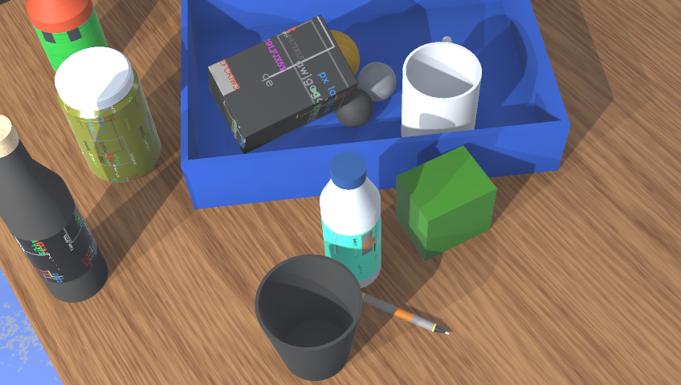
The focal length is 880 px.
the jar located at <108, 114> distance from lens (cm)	84
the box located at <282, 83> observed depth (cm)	84
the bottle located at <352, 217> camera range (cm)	75
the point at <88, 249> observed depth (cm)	81
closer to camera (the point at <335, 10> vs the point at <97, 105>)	point at <97, 105>
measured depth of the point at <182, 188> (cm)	92
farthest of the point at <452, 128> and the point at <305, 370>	point at <452, 128>
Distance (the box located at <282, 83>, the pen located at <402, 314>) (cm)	25
